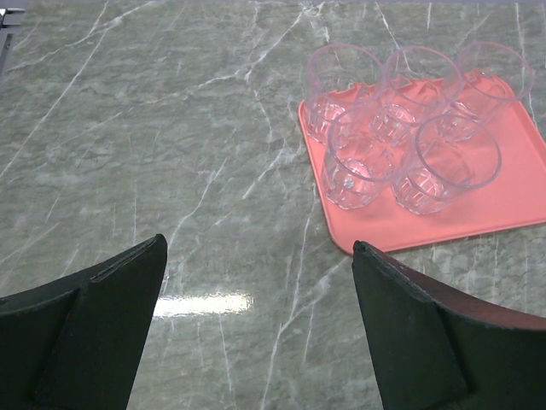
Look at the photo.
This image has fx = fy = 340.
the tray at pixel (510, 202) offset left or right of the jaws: right by 29.3 cm
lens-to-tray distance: 40.0 cm
